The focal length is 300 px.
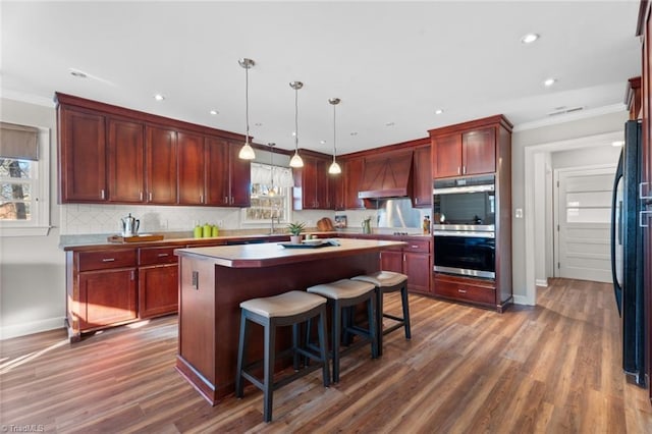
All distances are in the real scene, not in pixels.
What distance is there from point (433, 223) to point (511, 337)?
6.05 ft

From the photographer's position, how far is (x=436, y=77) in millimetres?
2820

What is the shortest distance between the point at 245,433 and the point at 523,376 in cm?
208

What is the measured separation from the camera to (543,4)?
188cm

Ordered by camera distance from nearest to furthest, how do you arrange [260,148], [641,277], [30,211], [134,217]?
[641,277], [30,211], [134,217], [260,148]

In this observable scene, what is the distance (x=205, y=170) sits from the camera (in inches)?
171

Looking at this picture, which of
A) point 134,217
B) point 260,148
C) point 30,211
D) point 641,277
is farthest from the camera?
point 260,148

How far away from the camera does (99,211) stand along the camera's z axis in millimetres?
3703

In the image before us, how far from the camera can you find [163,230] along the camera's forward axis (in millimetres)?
4230

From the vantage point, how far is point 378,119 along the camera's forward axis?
4035 mm

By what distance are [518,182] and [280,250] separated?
364 centimetres

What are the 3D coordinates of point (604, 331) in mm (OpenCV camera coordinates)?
(2950, 1213, 3191)

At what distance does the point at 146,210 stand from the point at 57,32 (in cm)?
236

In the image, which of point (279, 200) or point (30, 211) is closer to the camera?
point (30, 211)

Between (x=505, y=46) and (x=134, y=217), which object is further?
(x=134, y=217)

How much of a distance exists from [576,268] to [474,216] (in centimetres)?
324

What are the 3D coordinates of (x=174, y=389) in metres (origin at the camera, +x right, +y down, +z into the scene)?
(-1.08, 1.24, 2.16)

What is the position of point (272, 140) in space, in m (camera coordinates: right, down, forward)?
(-0.90, -1.29, 5.05)

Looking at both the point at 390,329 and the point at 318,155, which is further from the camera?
the point at 318,155

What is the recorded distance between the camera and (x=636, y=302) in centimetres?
220

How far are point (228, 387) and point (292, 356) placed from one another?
1.79ft

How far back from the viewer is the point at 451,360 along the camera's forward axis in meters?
2.59

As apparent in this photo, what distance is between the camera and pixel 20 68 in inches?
105
